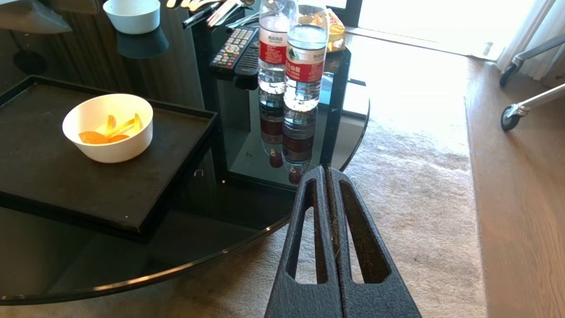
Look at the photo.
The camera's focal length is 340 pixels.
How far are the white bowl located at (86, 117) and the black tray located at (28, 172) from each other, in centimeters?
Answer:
11.1
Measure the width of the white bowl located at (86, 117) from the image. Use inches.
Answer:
4.8
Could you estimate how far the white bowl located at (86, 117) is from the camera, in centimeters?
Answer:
51.1
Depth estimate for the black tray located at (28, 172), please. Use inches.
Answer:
18.1
